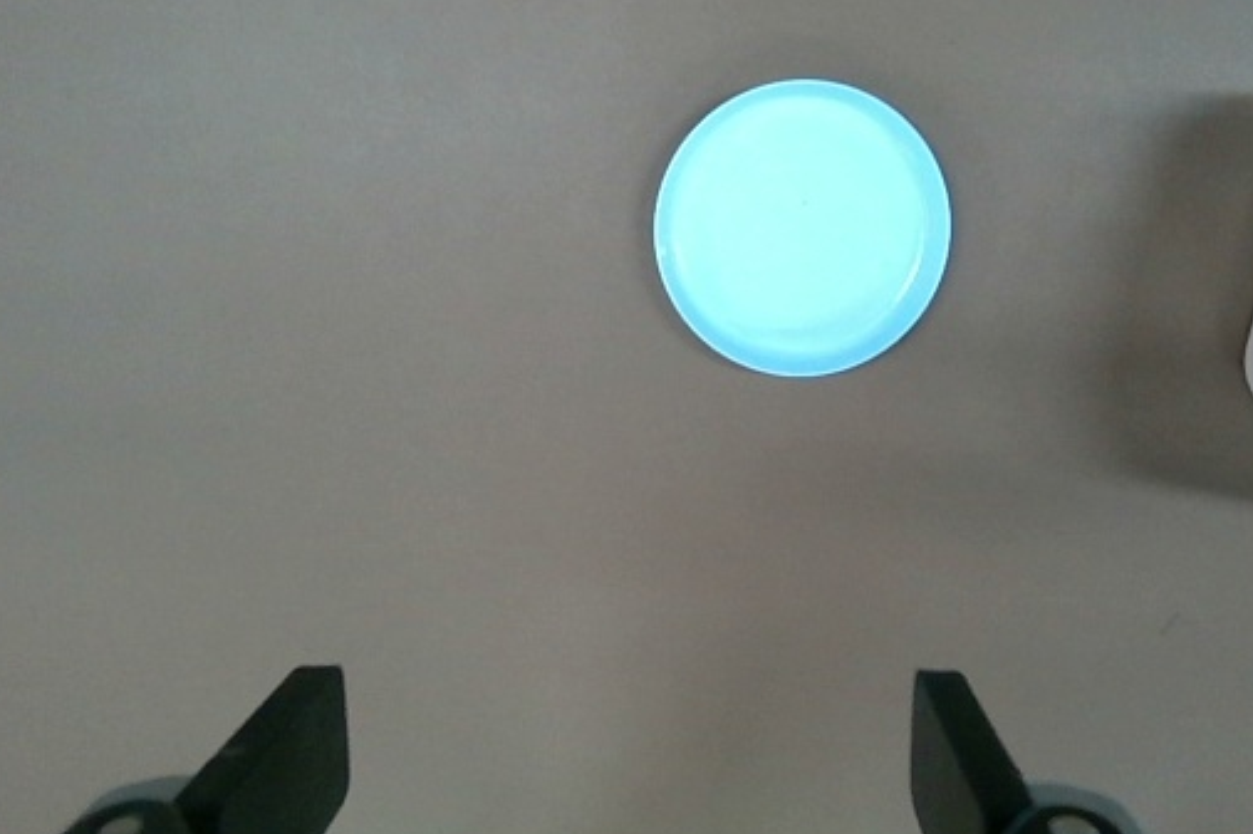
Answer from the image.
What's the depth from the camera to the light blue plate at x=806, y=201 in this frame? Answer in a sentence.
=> Seen from the camera, the light blue plate at x=806, y=201 lies at a depth of 614 millimetres.
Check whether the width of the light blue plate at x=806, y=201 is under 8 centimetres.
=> no
